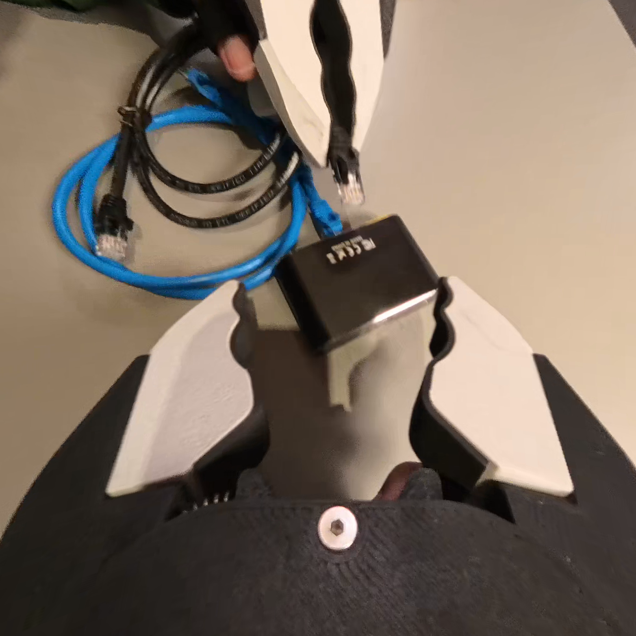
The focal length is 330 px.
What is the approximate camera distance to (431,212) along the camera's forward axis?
19.9cm

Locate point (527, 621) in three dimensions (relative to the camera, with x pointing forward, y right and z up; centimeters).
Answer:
(4.1, 2.7, -3.8)

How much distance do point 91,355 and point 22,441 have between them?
42 millimetres

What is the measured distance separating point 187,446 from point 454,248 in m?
0.178

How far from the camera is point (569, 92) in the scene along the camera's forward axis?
236mm

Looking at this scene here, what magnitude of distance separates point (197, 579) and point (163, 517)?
0.57 inches

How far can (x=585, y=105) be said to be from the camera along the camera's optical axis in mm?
231

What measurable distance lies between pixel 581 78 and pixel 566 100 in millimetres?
33

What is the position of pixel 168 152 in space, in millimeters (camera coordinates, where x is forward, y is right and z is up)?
(210, -92, 106)

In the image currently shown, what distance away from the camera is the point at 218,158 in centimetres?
20.9

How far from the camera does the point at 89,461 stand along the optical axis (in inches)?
2.71

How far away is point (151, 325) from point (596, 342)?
24.3cm

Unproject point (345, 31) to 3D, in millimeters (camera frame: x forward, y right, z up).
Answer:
(148, 14, 137)

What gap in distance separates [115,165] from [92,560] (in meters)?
0.202

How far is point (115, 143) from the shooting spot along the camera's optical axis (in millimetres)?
199

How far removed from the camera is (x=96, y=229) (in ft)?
0.596

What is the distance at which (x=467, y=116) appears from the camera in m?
0.226

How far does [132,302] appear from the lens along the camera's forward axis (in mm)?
179
